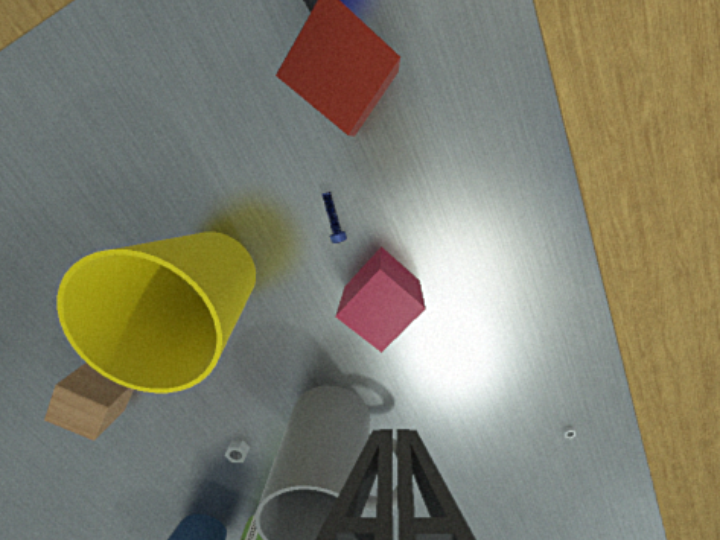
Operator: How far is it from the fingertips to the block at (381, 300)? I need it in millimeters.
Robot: About 164 millimeters straight-line.
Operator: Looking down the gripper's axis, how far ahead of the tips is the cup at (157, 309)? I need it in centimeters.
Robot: 17.6 centimeters along the approach axis.
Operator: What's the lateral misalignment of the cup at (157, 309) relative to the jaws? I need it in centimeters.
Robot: 17.2 centimeters to the left to line up with the cup at (157, 309).
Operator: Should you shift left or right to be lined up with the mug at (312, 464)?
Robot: Pretty sure it's left.
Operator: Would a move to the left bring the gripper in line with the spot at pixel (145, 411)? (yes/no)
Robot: yes
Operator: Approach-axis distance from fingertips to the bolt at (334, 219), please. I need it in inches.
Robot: 8.2 inches ahead.
